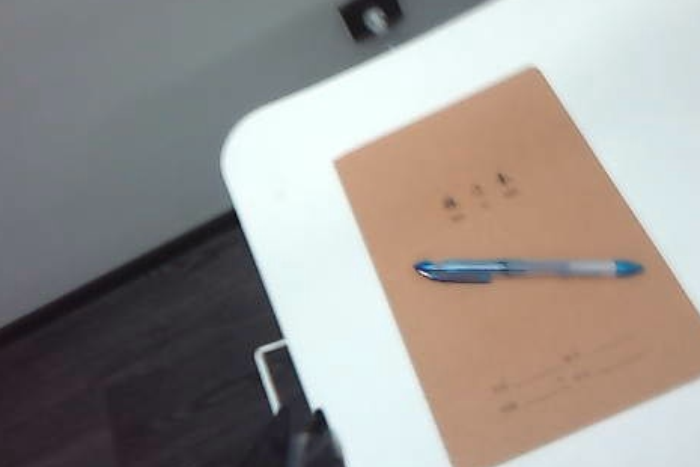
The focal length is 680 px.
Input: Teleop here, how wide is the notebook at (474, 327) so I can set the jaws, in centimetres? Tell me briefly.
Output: In reality, the notebook at (474, 327) is 17.6 centimetres wide.
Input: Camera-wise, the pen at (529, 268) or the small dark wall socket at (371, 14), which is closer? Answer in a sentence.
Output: Measured from the camera, the closer of the pen at (529, 268) and the small dark wall socket at (371, 14) is the pen.
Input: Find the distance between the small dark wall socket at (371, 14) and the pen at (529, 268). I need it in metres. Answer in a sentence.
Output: A string stretched from the small dark wall socket at (371, 14) to the pen at (529, 268) would measure 0.640 metres.
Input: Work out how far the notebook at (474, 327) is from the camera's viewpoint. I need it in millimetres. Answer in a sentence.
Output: From the lens, the notebook at (474, 327) is about 456 millimetres away.
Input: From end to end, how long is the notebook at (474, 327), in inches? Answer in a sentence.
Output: Measured end to end, the notebook at (474, 327) is approximately 9.8 inches.
